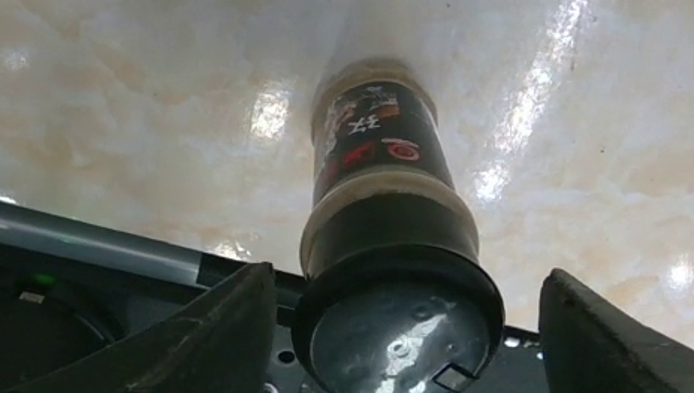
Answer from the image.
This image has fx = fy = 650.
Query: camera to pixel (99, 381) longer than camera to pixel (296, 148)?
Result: No.
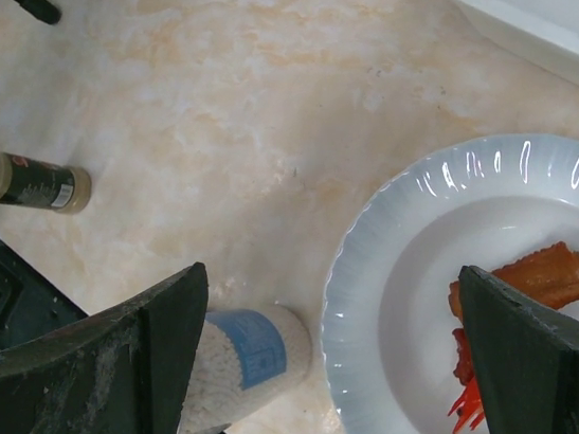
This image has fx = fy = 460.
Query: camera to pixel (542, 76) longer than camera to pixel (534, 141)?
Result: Yes.
